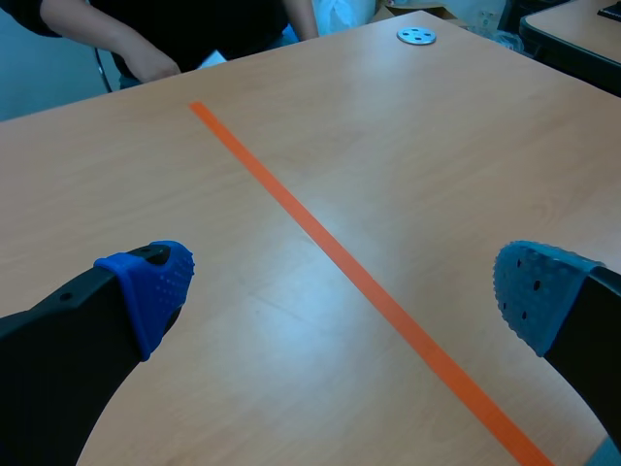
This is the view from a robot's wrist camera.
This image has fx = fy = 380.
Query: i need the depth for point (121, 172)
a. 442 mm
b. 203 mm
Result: a. 442 mm
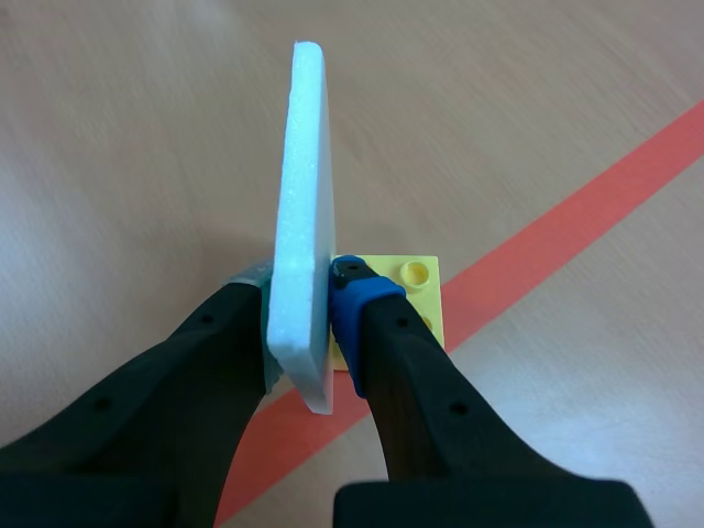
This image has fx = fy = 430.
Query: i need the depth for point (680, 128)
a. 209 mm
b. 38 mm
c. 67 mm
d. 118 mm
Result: a. 209 mm
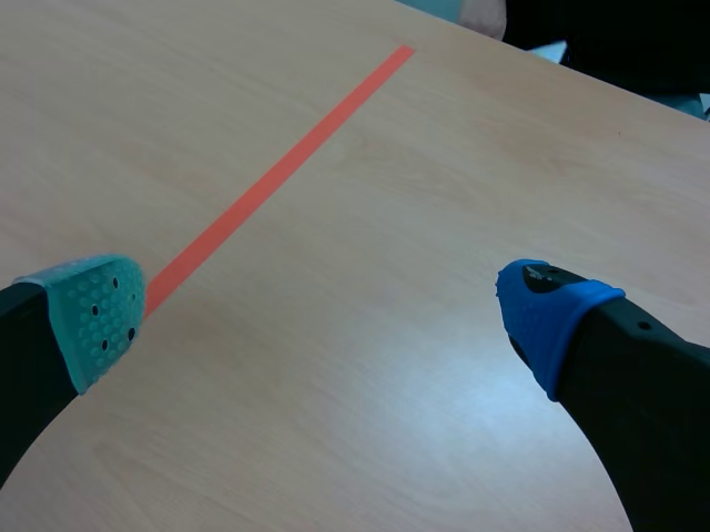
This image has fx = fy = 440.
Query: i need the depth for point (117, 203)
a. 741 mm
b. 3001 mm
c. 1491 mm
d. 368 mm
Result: d. 368 mm
